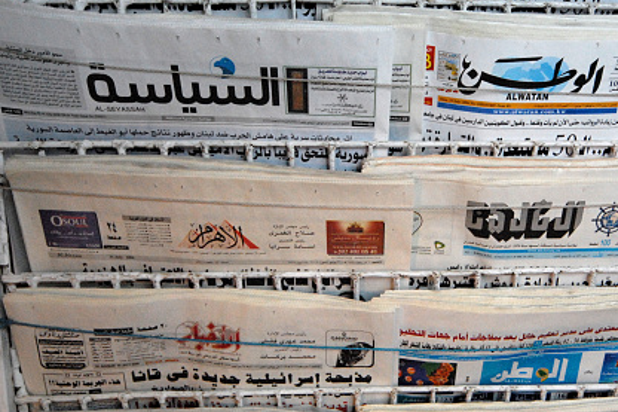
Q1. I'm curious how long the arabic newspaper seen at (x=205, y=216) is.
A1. close to 14.5 inches

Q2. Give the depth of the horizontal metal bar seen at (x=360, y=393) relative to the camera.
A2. Looks like 33.9 inches.

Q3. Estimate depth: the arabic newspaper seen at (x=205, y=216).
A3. 31.4 inches from the camera.

